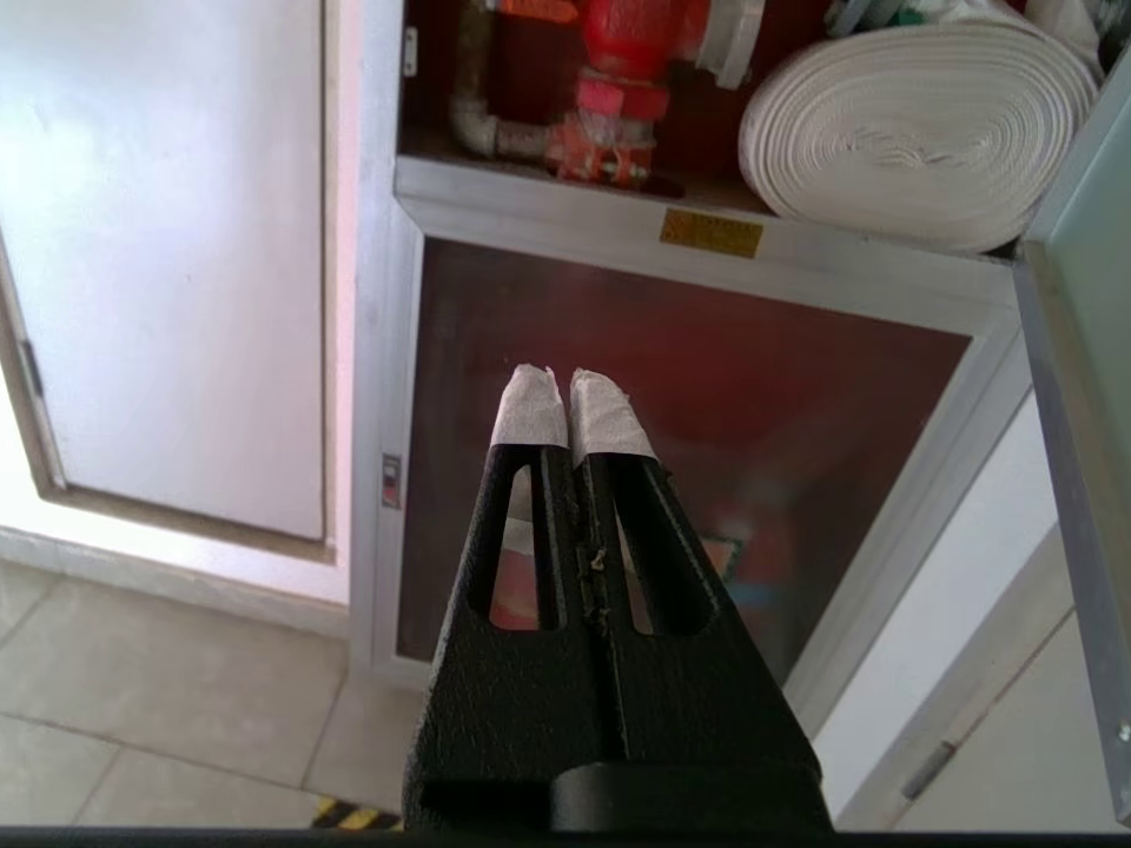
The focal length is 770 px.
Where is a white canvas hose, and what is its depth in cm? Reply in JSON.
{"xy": [912, 121], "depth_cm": 68.4}
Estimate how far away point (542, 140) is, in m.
0.79
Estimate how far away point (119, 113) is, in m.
1.00
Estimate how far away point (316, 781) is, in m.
1.22
